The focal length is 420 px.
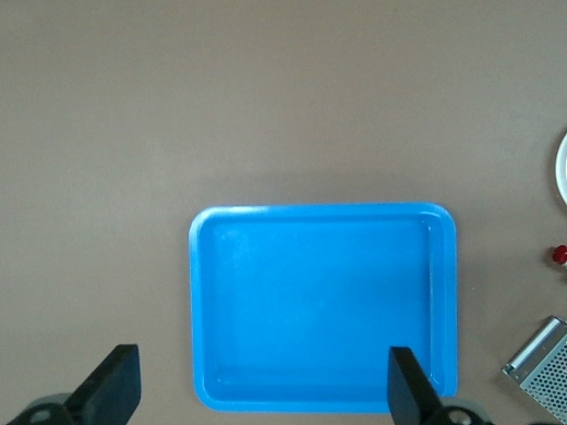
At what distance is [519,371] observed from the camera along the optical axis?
528 millimetres

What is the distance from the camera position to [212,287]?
0.560m

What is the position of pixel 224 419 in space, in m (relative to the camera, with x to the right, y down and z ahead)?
(-0.080, 0.280, 0.572)

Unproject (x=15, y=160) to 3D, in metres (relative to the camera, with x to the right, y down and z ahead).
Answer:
(-0.369, -0.072, 0.584)

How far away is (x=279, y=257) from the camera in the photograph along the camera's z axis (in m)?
0.560

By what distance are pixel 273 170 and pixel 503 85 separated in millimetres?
318

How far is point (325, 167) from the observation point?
21.86 inches

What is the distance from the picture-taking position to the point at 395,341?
0.551 metres

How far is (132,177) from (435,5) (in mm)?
459

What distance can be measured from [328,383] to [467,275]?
0.756 feet

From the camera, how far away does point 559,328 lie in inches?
20.55

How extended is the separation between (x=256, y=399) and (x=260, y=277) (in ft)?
0.512

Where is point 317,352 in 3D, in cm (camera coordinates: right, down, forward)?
(4.5, 18.5, 55.9)

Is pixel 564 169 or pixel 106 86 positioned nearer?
pixel 564 169

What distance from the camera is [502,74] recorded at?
1.763 ft

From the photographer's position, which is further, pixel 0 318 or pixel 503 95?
pixel 0 318

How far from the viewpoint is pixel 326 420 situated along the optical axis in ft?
1.843

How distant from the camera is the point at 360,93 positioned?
0.550 meters

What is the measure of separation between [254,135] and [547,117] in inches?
14.98

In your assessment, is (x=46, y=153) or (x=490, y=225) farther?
(x=46, y=153)

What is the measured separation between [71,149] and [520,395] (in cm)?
68.2
